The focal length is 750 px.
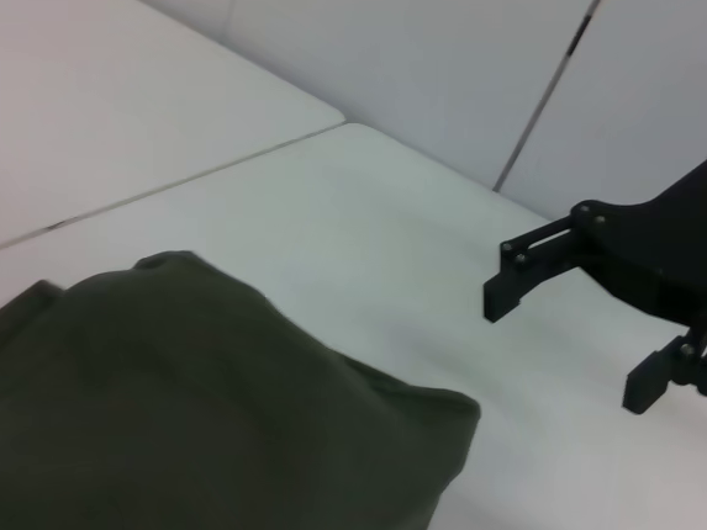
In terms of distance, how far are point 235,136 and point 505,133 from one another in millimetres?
307

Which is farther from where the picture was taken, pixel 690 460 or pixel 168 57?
pixel 168 57

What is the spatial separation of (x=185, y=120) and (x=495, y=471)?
438mm

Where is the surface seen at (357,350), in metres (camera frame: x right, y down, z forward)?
(0.002, 0.056, 0.487)

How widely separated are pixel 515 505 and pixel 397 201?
1.218 ft

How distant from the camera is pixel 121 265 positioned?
1.533ft

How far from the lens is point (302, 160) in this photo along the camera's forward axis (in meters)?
0.73

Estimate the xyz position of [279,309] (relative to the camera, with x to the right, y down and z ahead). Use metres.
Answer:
(-0.049, 0.030, 0.492)

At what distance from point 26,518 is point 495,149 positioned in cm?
66.3

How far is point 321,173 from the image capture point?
2.364 feet

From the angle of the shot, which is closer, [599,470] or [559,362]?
[599,470]

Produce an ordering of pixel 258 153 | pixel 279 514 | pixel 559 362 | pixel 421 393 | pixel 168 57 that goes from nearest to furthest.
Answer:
1. pixel 279 514
2. pixel 421 393
3. pixel 559 362
4. pixel 258 153
5. pixel 168 57

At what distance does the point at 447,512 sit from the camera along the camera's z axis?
394mm

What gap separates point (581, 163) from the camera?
2.686 feet

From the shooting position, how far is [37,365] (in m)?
0.37

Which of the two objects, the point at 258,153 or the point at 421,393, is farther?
the point at 258,153

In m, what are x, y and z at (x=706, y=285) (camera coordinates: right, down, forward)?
(0.139, 0.008, 0.303)

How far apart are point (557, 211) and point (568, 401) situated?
1.168ft

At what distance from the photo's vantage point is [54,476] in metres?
0.32

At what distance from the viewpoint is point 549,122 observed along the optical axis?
2.682 feet

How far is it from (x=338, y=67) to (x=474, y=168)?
0.20 metres

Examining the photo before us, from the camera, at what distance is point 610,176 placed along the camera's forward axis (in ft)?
2.66

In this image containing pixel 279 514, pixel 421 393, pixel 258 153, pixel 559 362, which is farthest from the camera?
pixel 258 153
